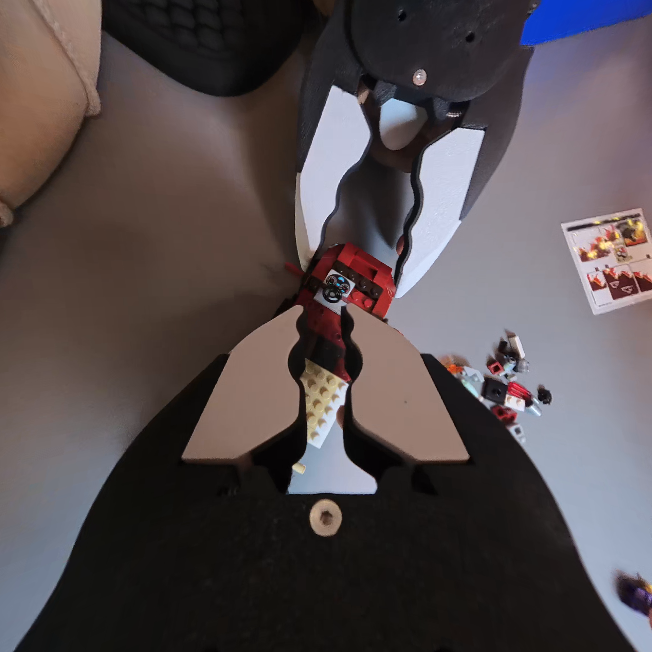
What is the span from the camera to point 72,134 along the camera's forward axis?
17.0 cm

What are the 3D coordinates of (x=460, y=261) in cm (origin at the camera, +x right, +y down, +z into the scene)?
(10.7, -5.1, 21.6)

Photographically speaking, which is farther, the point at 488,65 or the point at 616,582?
the point at 616,582

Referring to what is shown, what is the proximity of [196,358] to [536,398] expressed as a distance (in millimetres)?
248

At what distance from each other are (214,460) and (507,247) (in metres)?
0.259

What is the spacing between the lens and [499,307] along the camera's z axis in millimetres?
216

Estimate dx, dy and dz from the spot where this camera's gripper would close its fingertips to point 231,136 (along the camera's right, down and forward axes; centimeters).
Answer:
(-6.8, -12.8, 5.3)

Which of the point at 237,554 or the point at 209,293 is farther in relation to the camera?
the point at 209,293

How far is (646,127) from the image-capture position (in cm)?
28.0

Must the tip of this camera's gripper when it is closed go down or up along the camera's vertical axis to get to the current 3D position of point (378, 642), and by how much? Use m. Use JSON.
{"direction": "down", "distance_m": 0.051}

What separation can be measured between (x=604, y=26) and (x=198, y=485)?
532 mm

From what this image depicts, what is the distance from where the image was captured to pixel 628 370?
22.9 cm

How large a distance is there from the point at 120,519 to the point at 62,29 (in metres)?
0.228

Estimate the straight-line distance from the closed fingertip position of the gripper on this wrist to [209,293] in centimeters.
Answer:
8.4

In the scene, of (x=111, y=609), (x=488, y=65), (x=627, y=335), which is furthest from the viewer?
(x=627, y=335)

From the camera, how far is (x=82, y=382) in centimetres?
15.8

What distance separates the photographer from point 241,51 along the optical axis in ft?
0.620

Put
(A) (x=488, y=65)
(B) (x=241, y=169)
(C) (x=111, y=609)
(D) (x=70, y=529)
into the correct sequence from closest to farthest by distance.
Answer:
(C) (x=111, y=609), (A) (x=488, y=65), (D) (x=70, y=529), (B) (x=241, y=169)

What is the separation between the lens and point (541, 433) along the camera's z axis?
0.206 m

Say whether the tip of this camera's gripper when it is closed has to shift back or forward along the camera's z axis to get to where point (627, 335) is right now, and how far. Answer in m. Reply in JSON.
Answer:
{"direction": "forward", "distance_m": 0.090}

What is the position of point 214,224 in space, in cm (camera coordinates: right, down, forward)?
(-7.6, -6.9, 18.6)

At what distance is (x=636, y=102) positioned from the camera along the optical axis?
0.282 metres

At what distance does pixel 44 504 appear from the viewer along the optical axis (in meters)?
0.146

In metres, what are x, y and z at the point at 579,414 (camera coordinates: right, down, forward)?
(0.198, 0.069, 0.214)

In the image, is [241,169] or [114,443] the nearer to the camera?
[114,443]

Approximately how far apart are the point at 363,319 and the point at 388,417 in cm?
4.9

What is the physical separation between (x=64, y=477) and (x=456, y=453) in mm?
200
